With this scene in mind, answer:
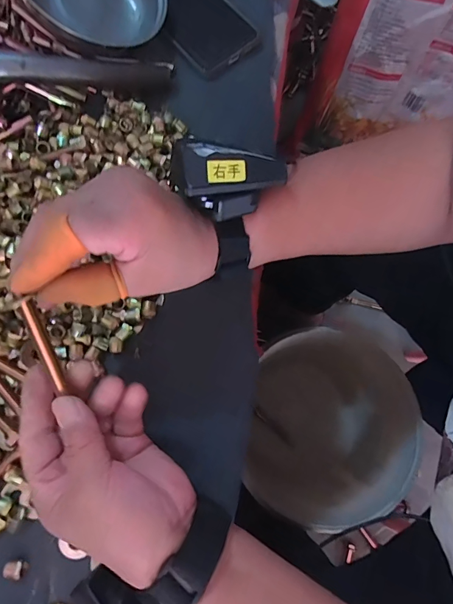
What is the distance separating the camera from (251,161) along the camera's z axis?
237mm

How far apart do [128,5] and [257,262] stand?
1.106 ft

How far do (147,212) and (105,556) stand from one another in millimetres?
191

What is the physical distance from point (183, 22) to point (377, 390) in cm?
58.4

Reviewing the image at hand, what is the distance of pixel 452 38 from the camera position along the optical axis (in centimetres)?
55.9

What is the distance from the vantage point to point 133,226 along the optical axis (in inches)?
7.91

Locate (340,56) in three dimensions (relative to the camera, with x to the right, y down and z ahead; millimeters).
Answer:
(187, -404, 632)

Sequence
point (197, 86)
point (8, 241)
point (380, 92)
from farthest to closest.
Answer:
point (380, 92) > point (197, 86) > point (8, 241)

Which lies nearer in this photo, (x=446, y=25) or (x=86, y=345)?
(x=86, y=345)

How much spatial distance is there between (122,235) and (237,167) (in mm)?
82

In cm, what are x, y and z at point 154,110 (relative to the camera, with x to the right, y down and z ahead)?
(-7.3, -19.7, 39.9)

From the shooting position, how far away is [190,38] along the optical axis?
1.335ft

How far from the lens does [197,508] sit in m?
0.250

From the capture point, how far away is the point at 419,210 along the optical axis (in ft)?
0.951

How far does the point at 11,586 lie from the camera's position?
0.298 meters

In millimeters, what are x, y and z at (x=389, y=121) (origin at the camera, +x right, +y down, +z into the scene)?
(289, -320, 683)

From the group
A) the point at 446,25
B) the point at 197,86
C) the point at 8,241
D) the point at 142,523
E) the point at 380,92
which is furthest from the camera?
the point at 380,92

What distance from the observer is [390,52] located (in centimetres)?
58.3

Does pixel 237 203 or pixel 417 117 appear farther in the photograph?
pixel 417 117

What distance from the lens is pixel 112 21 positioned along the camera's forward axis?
15.95 inches

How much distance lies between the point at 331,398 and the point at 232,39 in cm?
62.0

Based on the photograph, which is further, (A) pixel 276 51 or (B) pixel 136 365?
(A) pixel 276 51

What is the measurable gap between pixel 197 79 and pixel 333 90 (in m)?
0.358
